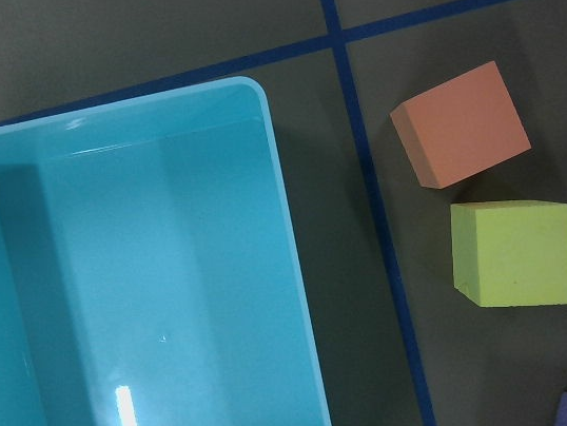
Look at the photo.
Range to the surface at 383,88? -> The depth is 36.0 centimeters.
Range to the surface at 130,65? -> The depth is 37.0 centimeters.
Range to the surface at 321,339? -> The depth is 37.9 centimeters.
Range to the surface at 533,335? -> The depth is 36.9 centimeters.
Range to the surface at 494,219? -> The depth is 30.9 centimeters.
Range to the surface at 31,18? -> The depth is 37.1 centimeters.
